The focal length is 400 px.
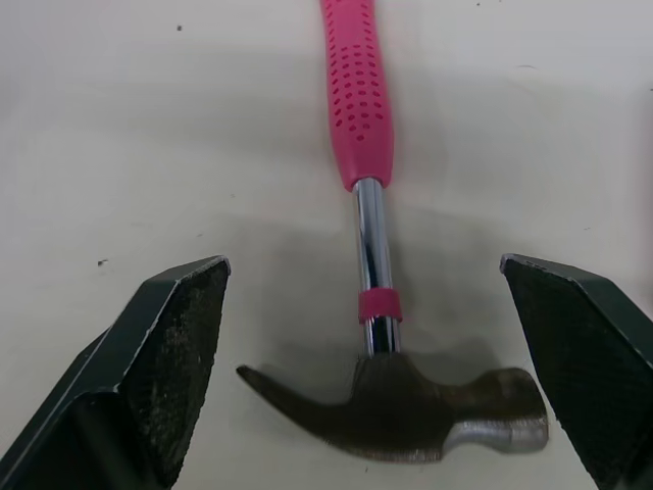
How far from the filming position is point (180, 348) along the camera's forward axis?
6.9 cm

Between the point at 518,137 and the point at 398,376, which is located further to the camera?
the point at 518,137

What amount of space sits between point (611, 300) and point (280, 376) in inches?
3.06

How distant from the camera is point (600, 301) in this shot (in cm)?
6.7

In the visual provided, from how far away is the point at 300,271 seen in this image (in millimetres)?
123

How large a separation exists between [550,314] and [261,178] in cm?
9.7

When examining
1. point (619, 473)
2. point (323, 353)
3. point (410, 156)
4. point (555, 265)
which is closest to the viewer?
point (619, 473)

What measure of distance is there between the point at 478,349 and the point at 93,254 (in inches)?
4.83

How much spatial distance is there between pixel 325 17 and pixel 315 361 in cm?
13.6

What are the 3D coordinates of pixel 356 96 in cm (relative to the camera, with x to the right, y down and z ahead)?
(1.0, -5.0, 13.8)

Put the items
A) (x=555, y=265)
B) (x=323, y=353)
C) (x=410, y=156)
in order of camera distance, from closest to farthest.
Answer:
(x=555, y=265) → (x=323, y=353) → (x=410, y=156)

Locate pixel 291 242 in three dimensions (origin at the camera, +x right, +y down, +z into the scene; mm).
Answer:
(-12, 1, 127)

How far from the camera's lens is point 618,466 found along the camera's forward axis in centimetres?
6.2

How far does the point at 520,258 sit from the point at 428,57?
9.8cm

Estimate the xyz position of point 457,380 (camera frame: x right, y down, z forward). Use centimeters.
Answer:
(3.4, 3.7, 10.5)

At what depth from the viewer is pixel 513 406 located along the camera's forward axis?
95 mm

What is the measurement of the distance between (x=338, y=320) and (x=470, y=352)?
3.7 cm

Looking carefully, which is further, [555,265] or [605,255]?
[605,255]

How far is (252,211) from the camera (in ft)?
0.437

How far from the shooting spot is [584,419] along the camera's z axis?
70 millimetres

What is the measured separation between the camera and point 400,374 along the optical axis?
0.101 metres

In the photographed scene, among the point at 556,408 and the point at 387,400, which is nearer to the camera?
the point at 556,408

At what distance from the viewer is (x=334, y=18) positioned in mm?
159
